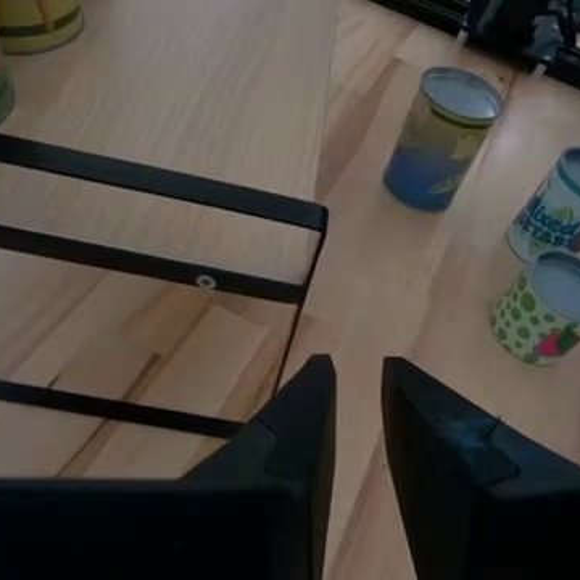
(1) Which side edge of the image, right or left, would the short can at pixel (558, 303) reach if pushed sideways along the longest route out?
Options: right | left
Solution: left
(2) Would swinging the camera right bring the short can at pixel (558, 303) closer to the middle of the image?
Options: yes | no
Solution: yes
